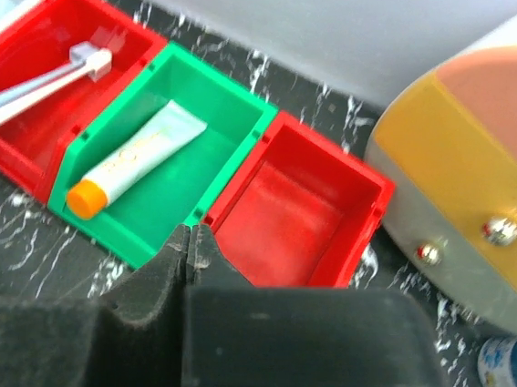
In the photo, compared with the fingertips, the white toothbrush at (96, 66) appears higher.
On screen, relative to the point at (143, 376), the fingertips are higher.
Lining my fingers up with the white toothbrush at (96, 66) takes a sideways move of 109 millimetres to the left.
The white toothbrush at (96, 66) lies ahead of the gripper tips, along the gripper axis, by 280 millimetres.
